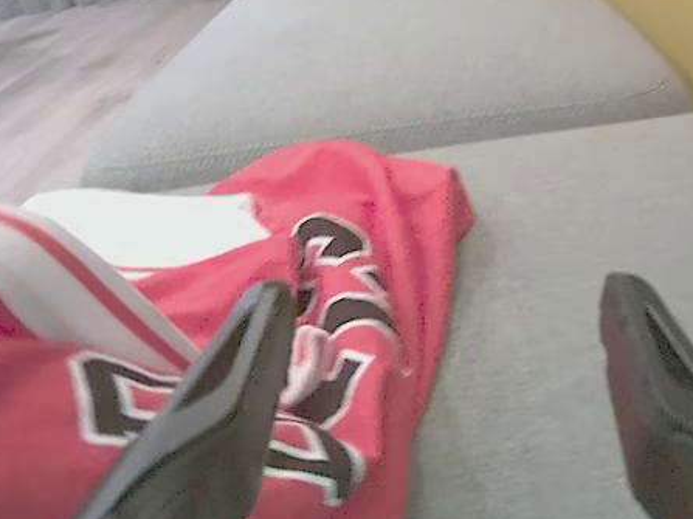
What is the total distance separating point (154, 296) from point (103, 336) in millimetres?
85

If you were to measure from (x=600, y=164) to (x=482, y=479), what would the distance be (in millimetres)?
227

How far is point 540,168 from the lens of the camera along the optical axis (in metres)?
0.40

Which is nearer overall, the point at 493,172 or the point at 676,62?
the point at 493,172

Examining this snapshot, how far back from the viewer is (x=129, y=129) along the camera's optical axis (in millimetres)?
714

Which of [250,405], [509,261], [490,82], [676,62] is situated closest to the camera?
[250,405]

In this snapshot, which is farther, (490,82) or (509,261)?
(490,82)

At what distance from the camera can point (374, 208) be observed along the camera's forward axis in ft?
1.06

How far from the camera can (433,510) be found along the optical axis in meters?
0.22

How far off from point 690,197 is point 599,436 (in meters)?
0.17

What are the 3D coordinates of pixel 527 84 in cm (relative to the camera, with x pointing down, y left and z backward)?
(-14.9, -15.4, -63.3)

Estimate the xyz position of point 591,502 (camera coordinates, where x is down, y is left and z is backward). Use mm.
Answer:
(69, -69, -210)

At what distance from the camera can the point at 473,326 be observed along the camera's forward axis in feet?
0.93

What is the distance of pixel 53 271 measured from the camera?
17.8 cm

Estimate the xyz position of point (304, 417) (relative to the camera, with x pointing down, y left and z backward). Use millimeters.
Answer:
(43, 11, -210)

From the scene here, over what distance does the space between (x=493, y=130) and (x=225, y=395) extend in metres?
0.57

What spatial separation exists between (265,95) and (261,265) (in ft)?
1.53

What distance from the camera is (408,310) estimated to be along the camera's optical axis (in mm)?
267

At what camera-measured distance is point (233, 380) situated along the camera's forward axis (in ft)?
0.30

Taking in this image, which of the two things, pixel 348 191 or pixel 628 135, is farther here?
pixel 628 135

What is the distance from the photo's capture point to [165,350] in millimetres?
188

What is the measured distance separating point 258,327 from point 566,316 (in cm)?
20.4

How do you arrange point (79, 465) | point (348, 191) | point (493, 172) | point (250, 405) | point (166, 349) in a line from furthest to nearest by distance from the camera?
1. point (493, 172)
2. point (348, 191)
3. point (166, 349)
4. point (79, 465)
5. point (250, 405)
